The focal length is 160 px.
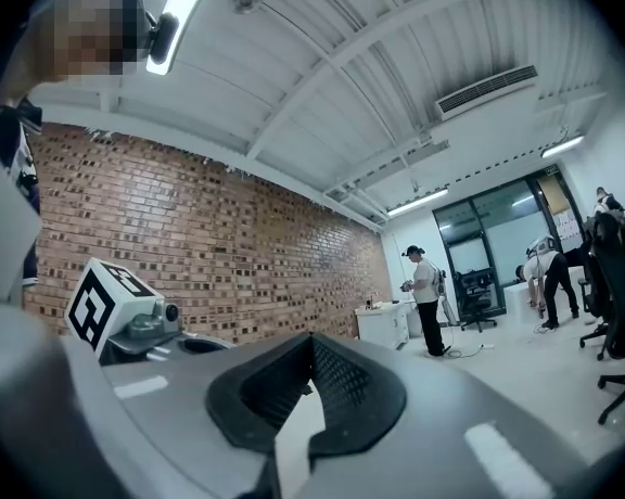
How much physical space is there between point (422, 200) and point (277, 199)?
256.0cm

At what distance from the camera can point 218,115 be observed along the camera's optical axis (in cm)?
130.1

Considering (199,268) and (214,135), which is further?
(214,135)

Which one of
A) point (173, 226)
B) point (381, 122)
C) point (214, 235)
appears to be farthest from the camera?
point (381, 122)

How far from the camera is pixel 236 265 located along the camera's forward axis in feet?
4.283

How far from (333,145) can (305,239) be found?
4.214 feet

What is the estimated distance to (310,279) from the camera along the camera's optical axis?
1.875 m

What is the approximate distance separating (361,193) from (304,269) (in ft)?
5.321

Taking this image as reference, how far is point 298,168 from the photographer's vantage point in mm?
2270

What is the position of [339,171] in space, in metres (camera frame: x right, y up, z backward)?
(0.414, 1.218, -2.420)

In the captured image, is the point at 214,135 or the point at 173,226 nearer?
the point at 173,226

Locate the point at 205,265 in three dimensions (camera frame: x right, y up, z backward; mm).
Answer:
(-820, -118, -1129)

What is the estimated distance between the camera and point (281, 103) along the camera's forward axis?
1.261m

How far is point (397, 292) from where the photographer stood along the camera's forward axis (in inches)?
136.96

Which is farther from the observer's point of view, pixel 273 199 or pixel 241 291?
pixel 273 199

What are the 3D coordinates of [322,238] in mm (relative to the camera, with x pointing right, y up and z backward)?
(143, 158, -2255)

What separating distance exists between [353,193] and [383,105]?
53.48 inches

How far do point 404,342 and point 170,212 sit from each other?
3450 millimetres

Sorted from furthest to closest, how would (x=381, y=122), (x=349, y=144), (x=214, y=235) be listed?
(x=349, y=144) > (x=381, y=122) > (x=214, y=235)

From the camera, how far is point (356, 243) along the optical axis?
2.944 m

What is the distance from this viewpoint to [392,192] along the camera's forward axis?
308.6cm

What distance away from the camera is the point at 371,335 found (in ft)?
6.840

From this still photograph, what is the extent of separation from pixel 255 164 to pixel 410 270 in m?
3.621
